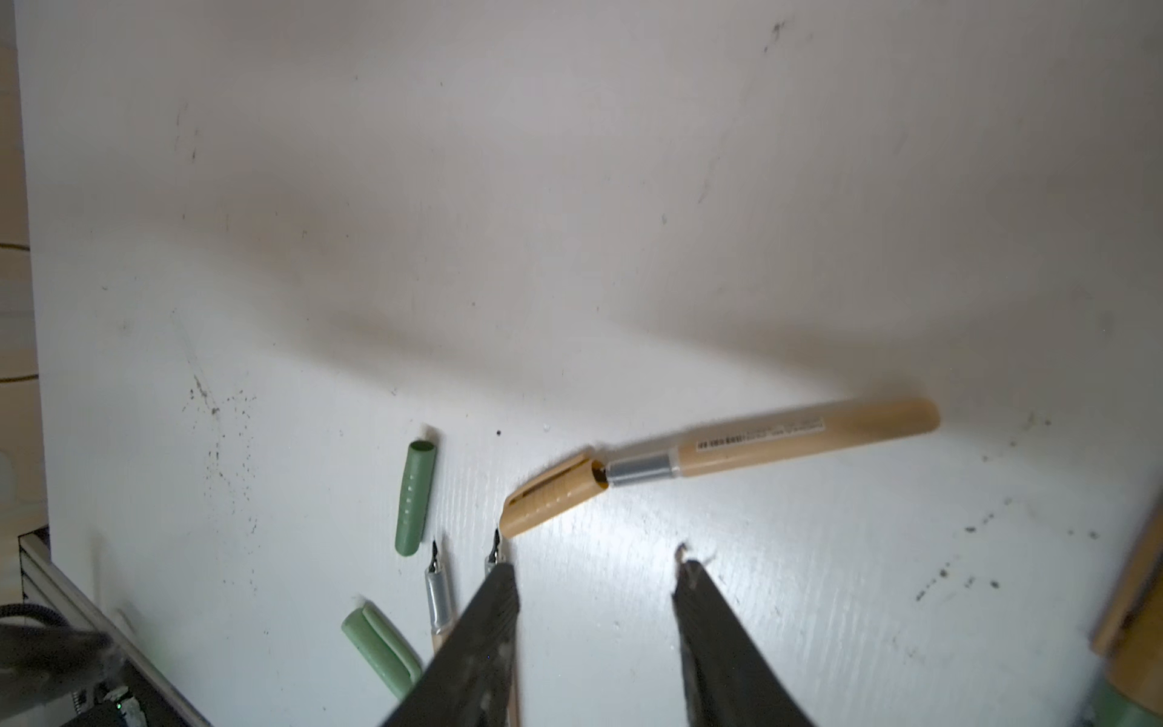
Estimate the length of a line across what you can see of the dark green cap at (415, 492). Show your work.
Real span: about 6.1 cm
Endpoints: (406, 556), (423, 438)
Apparent span = sqrt((423 - 406)^2 + (556 - 438)^2) = 119 px
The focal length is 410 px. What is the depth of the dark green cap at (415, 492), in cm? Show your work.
Distance from the camera = focal length * real span / apparent span = 410 * 6.1 / 119 = 21.0 cm
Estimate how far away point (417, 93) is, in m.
0.198
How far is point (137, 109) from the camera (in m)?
0.305
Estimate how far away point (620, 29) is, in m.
0.156
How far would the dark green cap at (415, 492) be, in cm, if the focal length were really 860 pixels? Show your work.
Distance from the camera = focal length * real span / apparent span = 860 * 6.1 / 119 = 44.1 cm
